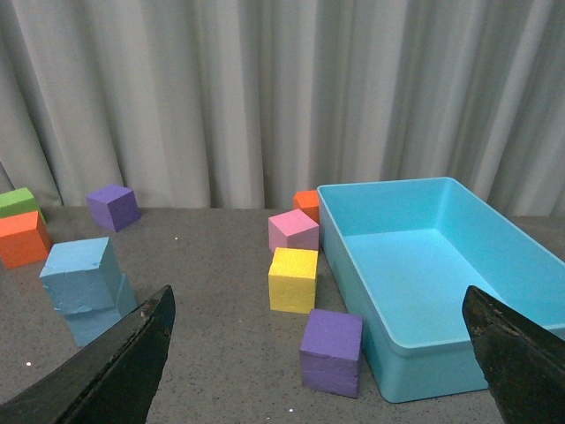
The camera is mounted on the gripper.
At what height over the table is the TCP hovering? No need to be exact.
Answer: I'd estimate 0.28 m.
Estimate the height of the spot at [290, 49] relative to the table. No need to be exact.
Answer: It's 0.29 m up.
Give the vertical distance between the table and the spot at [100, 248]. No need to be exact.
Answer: Its height is 0.12 m.
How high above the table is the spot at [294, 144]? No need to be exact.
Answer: It's 0.12 m up.
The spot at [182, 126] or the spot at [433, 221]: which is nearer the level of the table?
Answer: It's the spot at [433, 221].
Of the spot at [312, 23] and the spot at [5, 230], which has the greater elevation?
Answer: The spot at [312, 23] is higher.
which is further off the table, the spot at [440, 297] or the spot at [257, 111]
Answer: It's the spot at [257, 111].
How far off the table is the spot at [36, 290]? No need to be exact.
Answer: Its height is 0.00 m.
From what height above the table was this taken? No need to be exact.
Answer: The camera is at 0.35 m.
